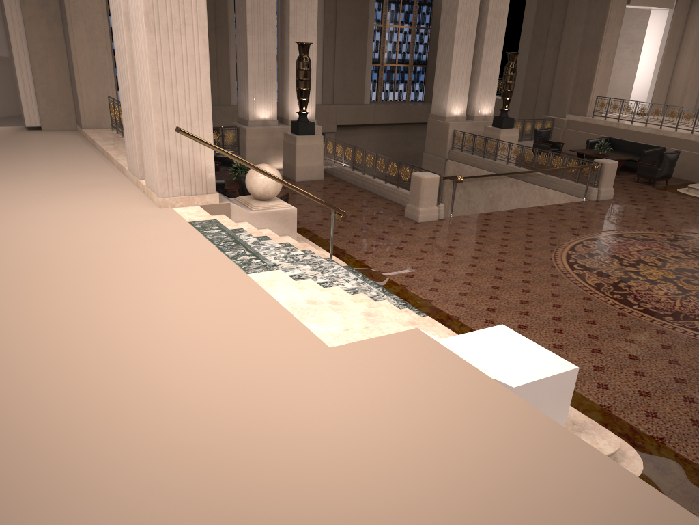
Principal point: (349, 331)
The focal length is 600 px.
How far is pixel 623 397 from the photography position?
5.70 m

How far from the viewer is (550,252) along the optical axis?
963 centimetres

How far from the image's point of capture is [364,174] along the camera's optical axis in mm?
13113

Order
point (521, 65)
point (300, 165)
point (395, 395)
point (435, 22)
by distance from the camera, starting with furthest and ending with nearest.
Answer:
point (435, 22) → point (521, 65) → point (300, 165) → point (395, 395)

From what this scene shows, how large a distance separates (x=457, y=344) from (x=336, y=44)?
19368 millimetres

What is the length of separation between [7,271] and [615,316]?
6.64 m

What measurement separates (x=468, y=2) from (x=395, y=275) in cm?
1082

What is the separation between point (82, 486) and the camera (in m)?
2.85

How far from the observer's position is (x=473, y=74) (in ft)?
55.3

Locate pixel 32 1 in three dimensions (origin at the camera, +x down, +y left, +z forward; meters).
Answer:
(-6.03, 5.81, 11.01)

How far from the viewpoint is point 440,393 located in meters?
3.76

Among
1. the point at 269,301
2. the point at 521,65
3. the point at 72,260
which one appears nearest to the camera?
the point at 269,301

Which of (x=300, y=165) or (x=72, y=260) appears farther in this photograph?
(x=300, y=165)

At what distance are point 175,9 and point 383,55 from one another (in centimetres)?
1814

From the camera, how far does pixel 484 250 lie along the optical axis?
9559 mm

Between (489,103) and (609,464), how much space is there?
16.0 metres

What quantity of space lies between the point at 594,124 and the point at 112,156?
1434 cm

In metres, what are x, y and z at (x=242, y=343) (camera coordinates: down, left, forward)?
(0.08, 0.75, 4.23)

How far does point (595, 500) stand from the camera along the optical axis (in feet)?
9.64

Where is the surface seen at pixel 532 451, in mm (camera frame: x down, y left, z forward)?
(650, -996, 3267)

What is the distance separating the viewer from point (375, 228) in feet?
34.0

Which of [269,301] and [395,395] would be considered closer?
[395,395]

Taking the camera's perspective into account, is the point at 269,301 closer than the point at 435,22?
Yes
